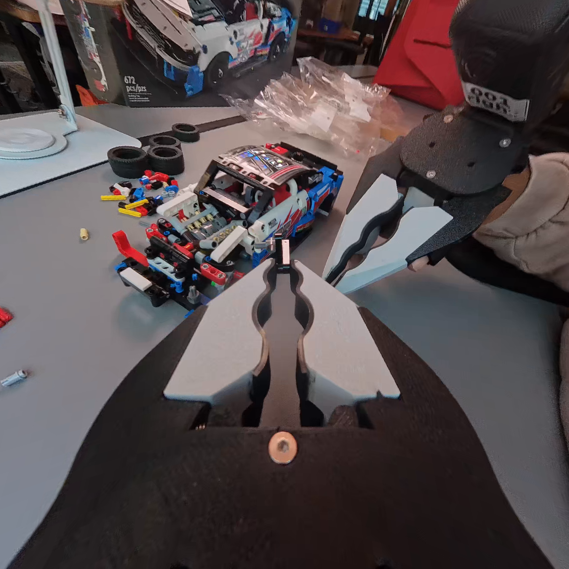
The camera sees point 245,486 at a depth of 45 mm.
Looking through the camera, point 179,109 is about 483 mm away.
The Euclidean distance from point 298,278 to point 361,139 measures 496 mm.
